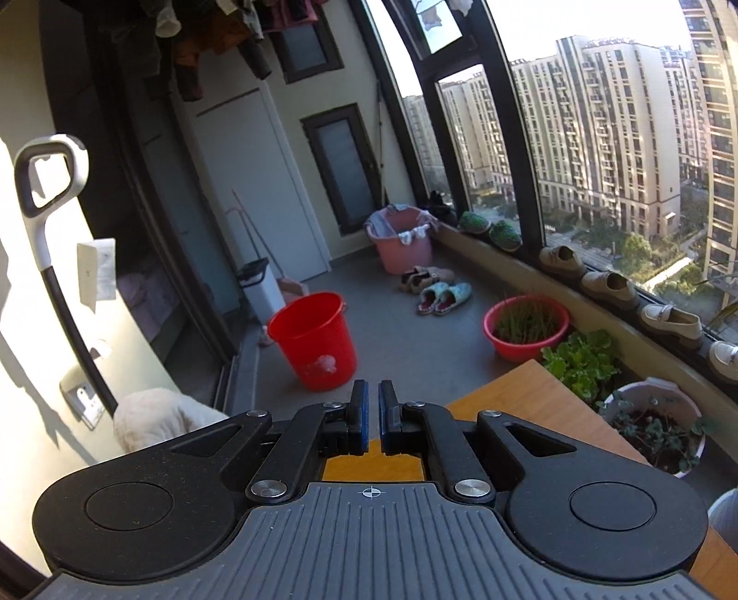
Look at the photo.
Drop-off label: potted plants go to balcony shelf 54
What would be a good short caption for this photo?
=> Sunny balcony with buckets, shoes and plants
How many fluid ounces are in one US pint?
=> 16 US fluid ounces
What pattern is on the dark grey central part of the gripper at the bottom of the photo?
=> Parallel ridges or stripes
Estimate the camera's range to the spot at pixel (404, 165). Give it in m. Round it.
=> 2.5 m.
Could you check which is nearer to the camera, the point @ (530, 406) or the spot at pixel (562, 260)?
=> The point @ (530, 406), I think.
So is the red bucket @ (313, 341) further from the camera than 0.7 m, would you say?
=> Yep.
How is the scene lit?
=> Bright sunlight comes in through the large windows, leaving the doorway on the left in shadow.
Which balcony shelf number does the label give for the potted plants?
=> The label says they go to shelf 54.
